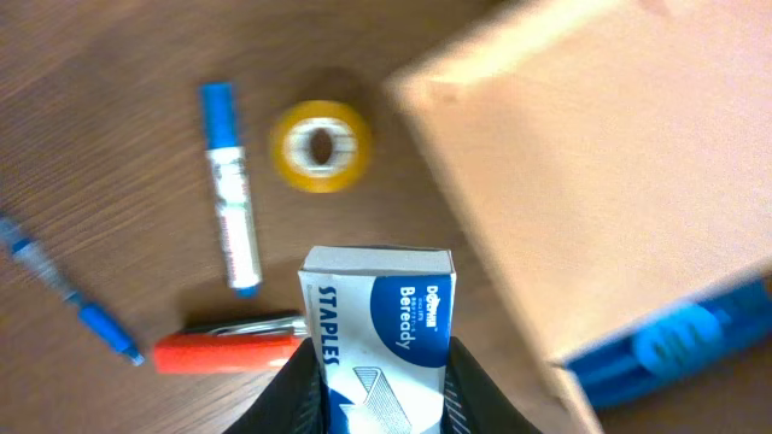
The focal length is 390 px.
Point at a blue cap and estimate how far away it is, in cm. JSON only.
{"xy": [215, 91], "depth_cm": 23.2}
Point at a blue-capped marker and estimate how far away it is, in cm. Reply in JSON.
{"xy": [223, 150], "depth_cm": 23.9}
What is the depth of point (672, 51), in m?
0.16
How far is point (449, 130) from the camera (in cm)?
17.8
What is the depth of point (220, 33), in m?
0.24
